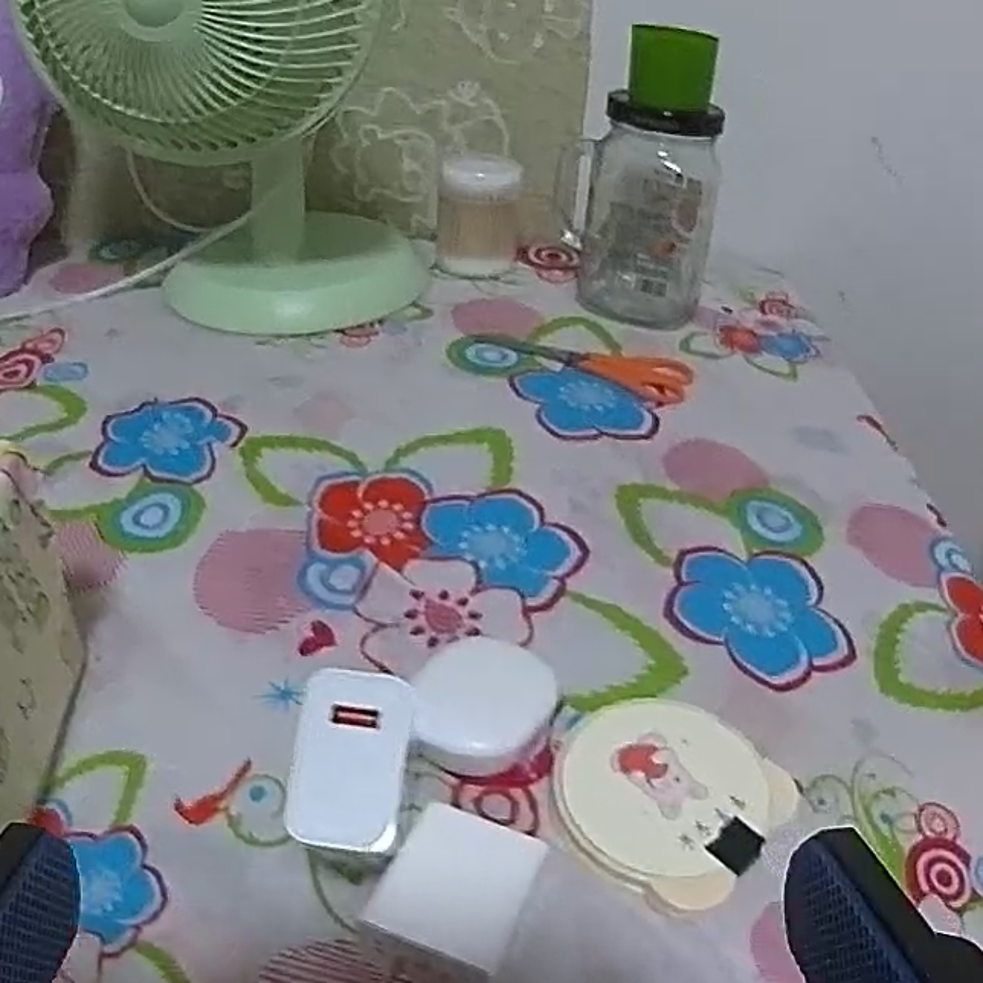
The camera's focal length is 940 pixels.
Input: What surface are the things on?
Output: They are on a table covered with a colourful floral cloth.
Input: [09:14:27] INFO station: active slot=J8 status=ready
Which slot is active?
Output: Slot J8
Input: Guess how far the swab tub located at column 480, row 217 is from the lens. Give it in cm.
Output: 59.3 cm
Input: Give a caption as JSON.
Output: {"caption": "Green fan, glass jar, scissors and small white items in front of a gripper"}
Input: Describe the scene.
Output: A green fan, a small clear tub and a glass mug-style jar with a green cap stand towards the back, with orange-handled scissors lying in front of the jar. Nearer the camera are a white USB charger, a white rounded item, a white cube and a cream disc with a cartoon animal on it. Dark gripper fingers show at the bottom corners.
